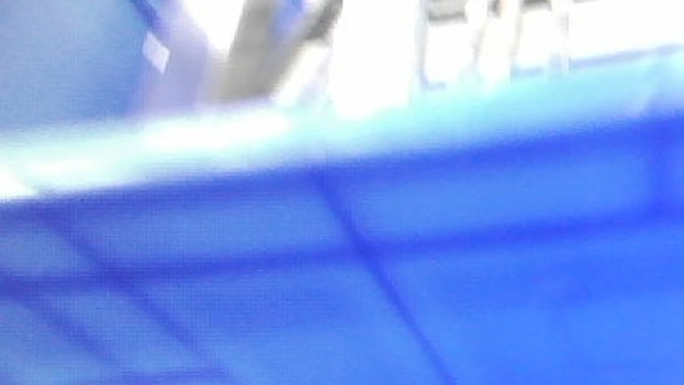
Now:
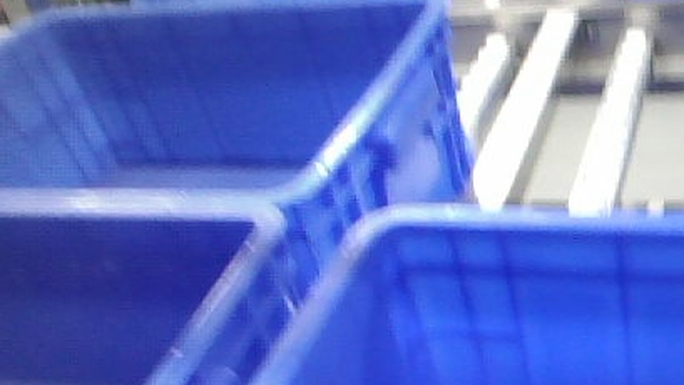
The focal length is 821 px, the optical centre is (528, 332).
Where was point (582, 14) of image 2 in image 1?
out of view
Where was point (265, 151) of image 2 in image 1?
out of view
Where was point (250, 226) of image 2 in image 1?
out of view
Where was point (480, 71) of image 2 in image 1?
out of view
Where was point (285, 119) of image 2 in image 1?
out of view
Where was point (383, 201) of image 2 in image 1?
out of view
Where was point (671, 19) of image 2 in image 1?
out of view
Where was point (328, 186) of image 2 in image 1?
out of view
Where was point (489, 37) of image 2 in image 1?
out of view
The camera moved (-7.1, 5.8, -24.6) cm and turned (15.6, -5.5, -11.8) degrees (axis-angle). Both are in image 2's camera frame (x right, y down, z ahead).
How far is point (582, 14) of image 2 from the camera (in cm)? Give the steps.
In image 1: out of view, so can't triangulate
Depth by eye ≈ 103.6 cm
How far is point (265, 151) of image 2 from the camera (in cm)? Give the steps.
In image 1: out of view, so can't triangulate
Depth by eye ≈ 84.6 cm
